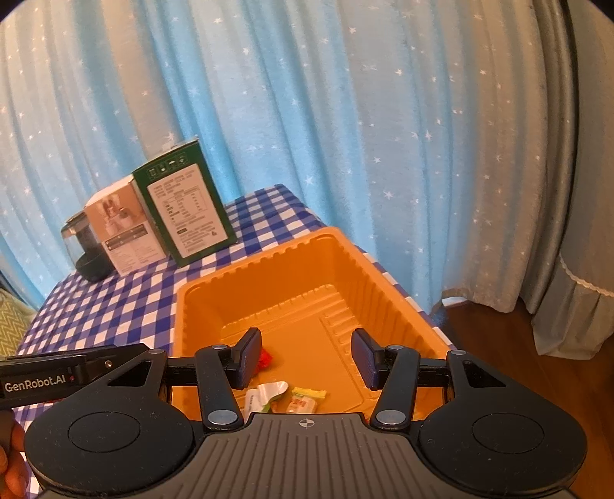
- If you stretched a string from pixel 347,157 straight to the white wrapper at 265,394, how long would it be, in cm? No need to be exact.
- ~67 centimetres.
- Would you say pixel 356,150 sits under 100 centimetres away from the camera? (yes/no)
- Yes.
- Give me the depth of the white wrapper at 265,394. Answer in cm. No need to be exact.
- ~24 centimetres.
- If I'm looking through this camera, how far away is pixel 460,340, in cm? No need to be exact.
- ~105 centimetres.
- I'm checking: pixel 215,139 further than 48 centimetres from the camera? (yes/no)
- Yes.
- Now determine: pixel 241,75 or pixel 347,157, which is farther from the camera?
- Pixel 347,157.
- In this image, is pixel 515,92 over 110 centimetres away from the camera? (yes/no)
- No.
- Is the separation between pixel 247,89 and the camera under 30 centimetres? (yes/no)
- No.
